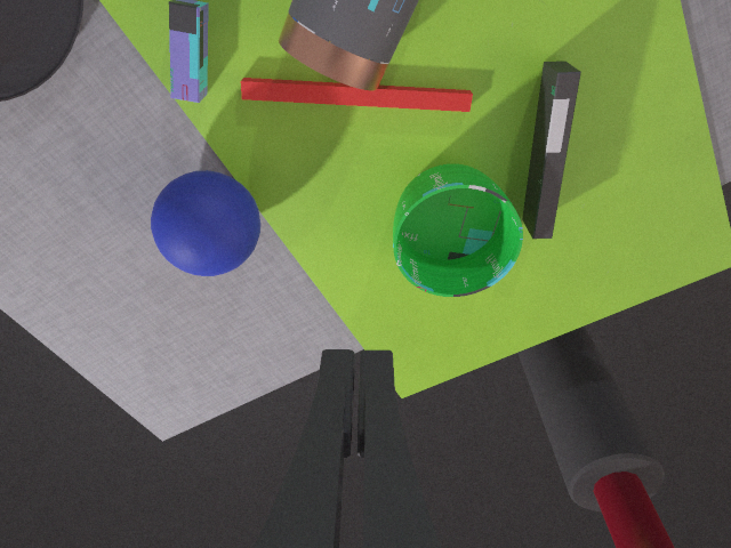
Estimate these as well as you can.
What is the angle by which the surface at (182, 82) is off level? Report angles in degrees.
Roughly 0 deg.
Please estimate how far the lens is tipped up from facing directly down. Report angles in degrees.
Roughly 33 deg.
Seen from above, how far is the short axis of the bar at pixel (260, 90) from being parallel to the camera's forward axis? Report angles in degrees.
Roughly 3 deg.
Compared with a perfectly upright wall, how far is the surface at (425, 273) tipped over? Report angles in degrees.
Roughly 4 deg.
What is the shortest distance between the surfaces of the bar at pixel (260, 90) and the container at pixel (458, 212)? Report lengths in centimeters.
Roughly 3.5 centimeters.
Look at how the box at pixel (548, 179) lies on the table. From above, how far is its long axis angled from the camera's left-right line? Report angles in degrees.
Roughly 88 deg.
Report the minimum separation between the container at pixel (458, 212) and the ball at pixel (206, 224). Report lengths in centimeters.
Roughly 8.5 centimeters.
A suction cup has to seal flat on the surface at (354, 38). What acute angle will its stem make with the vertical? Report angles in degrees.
Roughly 11 deg.
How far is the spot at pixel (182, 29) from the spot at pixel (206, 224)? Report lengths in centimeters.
Roughly 10.6 centimeters.
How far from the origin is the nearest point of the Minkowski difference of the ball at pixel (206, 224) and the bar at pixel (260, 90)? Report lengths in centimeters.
Roughly 4.6 centimeters.
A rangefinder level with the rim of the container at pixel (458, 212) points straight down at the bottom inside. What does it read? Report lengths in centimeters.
Roughly 3.9 centimeters.
